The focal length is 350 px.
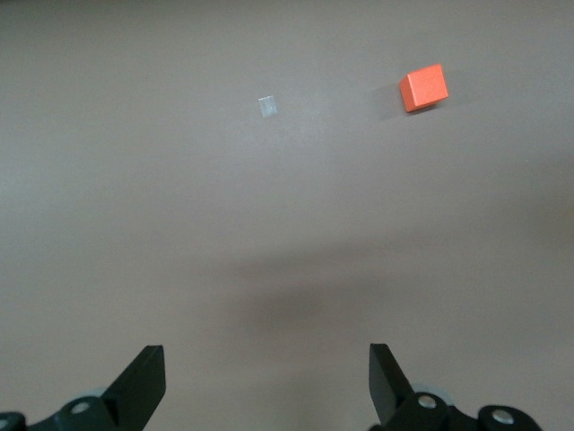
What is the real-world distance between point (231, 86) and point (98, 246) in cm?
35.2

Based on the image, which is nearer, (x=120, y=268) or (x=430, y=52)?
(x=430, y=52)

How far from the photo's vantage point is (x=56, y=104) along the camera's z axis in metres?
0.566

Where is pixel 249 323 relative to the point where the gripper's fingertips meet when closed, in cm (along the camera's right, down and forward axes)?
(-5.9, 11.7, 43.3)

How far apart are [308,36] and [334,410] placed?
0.628m

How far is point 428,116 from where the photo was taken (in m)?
0.543

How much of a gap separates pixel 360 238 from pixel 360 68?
0.267 metres

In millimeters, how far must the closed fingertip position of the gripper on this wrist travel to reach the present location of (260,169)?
427

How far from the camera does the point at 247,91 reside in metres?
0.550

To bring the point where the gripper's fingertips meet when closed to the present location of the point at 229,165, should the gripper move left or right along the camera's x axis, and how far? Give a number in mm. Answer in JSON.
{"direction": "left", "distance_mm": 88}

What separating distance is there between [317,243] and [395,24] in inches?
14.22

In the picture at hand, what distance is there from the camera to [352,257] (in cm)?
57.5

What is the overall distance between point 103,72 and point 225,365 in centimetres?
53.0

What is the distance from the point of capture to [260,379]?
61.0 cm

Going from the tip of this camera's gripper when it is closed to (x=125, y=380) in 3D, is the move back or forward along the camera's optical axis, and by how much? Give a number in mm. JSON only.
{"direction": "back", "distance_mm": 46}

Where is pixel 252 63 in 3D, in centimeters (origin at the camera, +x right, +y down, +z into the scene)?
(-5.9, -24.5, 54.4)

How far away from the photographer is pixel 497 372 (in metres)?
0.589

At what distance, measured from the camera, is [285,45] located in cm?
53.9

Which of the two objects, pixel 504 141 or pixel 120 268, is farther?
pixel 120 268

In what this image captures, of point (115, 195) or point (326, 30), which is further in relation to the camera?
point (115, 195)

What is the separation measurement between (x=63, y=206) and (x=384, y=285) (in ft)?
1.834

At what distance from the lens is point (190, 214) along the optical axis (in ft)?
1.898

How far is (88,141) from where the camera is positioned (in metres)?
0.571

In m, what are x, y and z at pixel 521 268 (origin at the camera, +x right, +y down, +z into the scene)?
(0.380, 0.081, 0.565)

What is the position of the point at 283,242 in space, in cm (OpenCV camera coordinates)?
(-1.0, 3.9, 57.8)
